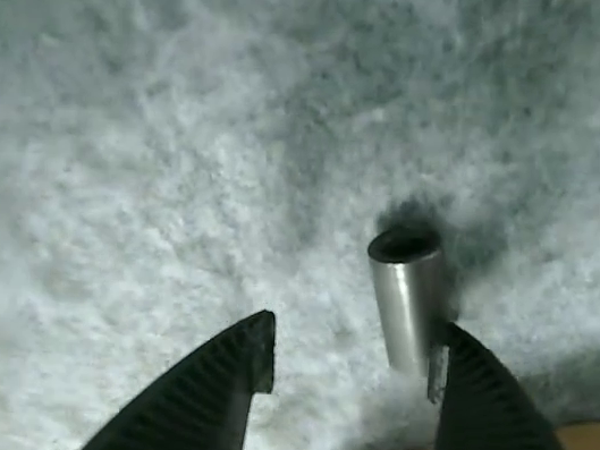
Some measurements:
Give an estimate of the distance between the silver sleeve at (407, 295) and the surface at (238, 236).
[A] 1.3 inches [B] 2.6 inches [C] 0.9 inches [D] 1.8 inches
D
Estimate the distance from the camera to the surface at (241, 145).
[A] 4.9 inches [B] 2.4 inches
A
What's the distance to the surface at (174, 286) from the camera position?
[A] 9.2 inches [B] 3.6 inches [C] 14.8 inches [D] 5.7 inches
D
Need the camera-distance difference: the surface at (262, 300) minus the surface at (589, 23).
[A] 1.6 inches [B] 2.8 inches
A
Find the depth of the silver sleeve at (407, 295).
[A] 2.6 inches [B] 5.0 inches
B
